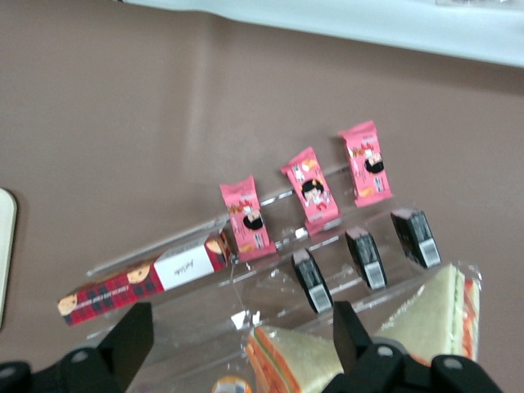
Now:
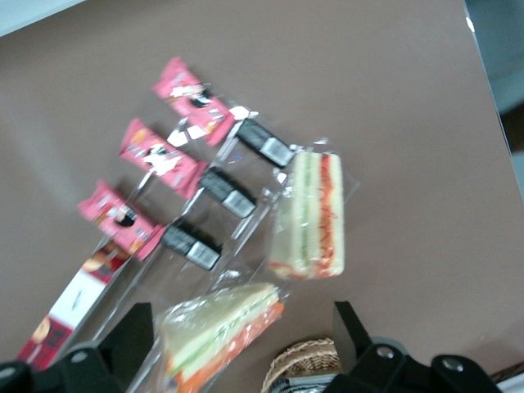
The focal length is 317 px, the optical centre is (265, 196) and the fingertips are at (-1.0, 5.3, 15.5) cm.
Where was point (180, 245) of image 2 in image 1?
[308, 279]
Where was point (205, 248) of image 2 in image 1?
[324, 293]
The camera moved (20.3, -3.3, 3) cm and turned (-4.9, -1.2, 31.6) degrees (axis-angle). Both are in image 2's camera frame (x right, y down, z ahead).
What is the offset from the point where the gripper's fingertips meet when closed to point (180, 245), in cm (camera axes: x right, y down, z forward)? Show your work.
Match in image 1: (308, 279)
Lens distortion: small
Corrected for the turn = (308, 279) rotated by (4.9, 1.2, -31.6) degrees = (343, 216)
Shift in x = 343 − 180 = 163 px
Pixels from centre = 343 − 265 = 78 px
Depth = (focal length × move right − pixels from centre × move ahead) ÷ shift = (317 × 20.3 − 78 × 3) ÷ 163 = (6435.1 − 234) ÷ 163 = 6201.1 ÷ 163 = 38.0 cm
Right of the camera = (x − centre x) × depth ÷ focal length = (180 − 265) × 38.0 ÷ 317 = -10.2 cm
Down from the camera = (y − centre y) × depth ÷ focal length = (245 − 196) × 38.0 ÷ 317 = 5.9 cm
Offset = (right, down, depth) − fingertips = (-10.2, 5.9, 38.0) − (-1.0, 5.3, 15.5) = (-9.2, 0.6, 22.5) cm
Between the fingers? no
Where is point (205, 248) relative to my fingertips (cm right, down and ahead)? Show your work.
Match in image 1: (324, 293)
Lens distortion: small
Corrected for the turn = (324, 293) rotated by (4.9, 1.2, -31.6) degrees = (364, 220)
Shift in x = 364 − 205 = 159 px
Pixels from centre = 364 − 265 = 99 px
Depth = (focal length × move right − pixels from centre × move ahead) ÷ shift = (317 × 20.3 − 99 × 3) ÷ 159 = (6435.1 − 297) ÷ 159 = 6138.1 ÷ 159 = 38.6 cm
Right of the camera = (x − centre x) × depth ÷ focal length = (205 − 265) × 38.6 ÷ 317 = -7.3 cm
Down from the camera = (y − centre y) × depth ÷ focal length = (248 − 196) × 38.6 ÷ 317 = 6.3 cm
Offset = (right, down, depth) − fingertips = (-7.3, 6.3, 38.6) − (-1.0, 5.3, 15.5) = (-6.3, 1.0, 23.1) cm
Between the fingers? no
